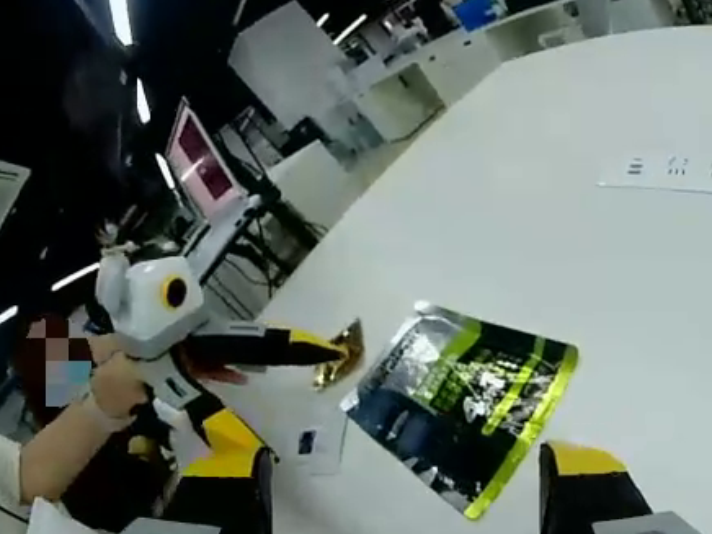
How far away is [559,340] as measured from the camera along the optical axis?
0.184 m

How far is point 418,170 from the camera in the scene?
1.791 feet

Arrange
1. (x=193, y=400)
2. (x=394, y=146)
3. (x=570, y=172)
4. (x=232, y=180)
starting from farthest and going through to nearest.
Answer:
(x=394, y=146) > (x=232, y=180) > (x=570, y=172) > (x=193, y=400)

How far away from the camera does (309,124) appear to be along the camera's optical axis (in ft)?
13.422

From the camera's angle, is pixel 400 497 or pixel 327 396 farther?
pixel 327 396

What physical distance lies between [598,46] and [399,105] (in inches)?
121.54

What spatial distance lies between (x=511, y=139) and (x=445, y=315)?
0.960ft

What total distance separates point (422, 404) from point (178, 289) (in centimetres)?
20.1

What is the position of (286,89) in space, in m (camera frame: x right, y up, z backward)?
(-0.947, 2.271, -3.957)

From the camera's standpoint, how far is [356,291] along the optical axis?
403 millimetres

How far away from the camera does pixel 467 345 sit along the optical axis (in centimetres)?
23.3

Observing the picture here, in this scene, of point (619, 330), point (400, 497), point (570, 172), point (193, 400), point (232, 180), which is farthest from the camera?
point (232, 180)

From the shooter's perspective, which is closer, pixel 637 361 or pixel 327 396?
pixel 637 361

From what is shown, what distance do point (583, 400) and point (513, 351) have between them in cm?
6.1

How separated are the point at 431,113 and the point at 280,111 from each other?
190.9 cm

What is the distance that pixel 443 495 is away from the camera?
165 millimetres

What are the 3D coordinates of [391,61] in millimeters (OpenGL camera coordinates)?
(322, 2412, -3515)

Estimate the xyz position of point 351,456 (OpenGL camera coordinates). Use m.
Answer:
(-0.007, -0.143, -0.236)

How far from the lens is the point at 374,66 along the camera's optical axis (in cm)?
325.1

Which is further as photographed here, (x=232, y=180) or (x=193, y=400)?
(x=232, y=180)

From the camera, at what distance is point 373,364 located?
0.954 feet

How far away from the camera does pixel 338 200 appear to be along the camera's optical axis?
7.163 ft

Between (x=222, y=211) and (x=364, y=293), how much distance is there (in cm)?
48.5
